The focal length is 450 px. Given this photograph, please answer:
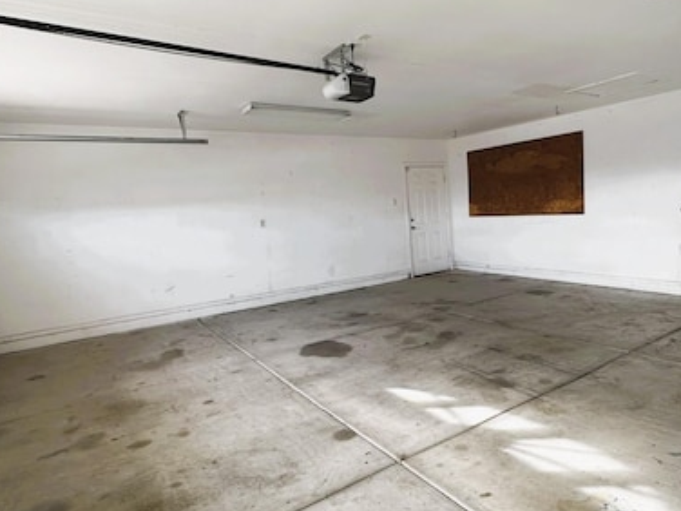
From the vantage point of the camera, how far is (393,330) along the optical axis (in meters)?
5.09

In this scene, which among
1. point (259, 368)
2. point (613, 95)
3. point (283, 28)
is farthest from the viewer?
point (613, 95)

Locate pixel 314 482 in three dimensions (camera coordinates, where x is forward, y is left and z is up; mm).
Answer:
(2437, 110, -1202)

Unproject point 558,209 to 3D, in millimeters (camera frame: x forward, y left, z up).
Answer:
(6635, -3482, 733)

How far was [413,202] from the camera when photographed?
848cm

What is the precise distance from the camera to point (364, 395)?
3.44m

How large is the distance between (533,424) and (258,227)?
5.35m

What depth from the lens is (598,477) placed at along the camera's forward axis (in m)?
2.08

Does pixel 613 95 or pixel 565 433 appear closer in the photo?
pixel 565 433

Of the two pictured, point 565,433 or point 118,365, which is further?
point 118,365

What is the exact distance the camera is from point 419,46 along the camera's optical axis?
3431 millimetres

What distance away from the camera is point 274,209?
7.30 metres

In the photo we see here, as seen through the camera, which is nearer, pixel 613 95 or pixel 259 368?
pixel 259 368

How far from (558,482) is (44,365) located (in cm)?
521

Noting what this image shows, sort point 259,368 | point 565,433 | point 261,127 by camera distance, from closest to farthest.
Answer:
point 565,433 → point 259,368 → point 261,127

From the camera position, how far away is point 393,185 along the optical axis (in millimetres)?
8241

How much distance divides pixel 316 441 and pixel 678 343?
329cm

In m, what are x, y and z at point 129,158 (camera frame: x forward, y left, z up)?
(6.42, 2.65, 1.27)

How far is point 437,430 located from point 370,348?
1810 mm

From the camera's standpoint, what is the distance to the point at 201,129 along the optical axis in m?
6.72

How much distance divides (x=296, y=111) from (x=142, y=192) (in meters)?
2.46

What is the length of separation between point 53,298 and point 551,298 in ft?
20.7

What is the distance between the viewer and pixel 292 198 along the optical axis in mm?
7414
